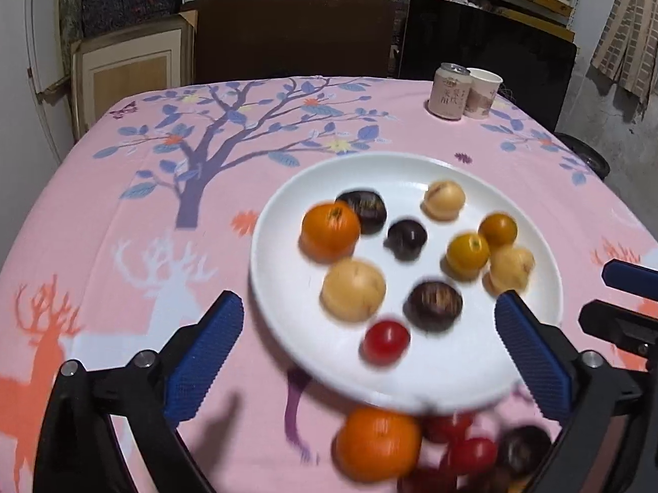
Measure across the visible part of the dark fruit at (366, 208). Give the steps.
Actual span ≈ 4.2 cm
Edges: (353, 191), (381, 228)
Apparent span = √((381 - 353)² + (228 - 191)²) = 46 px
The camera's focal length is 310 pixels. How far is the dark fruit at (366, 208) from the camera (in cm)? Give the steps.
Distance = focal length × actual span / apparent span = 310 × 4.2 / 46 = 28.3 cm
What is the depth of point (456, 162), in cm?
41.2
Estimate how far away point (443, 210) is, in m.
0.29
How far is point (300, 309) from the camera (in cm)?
20.4
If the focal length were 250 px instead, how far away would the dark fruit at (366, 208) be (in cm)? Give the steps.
Distance = focal length × actual span / apparent span = 250 × 4.2 / 46 = 22.8 cm
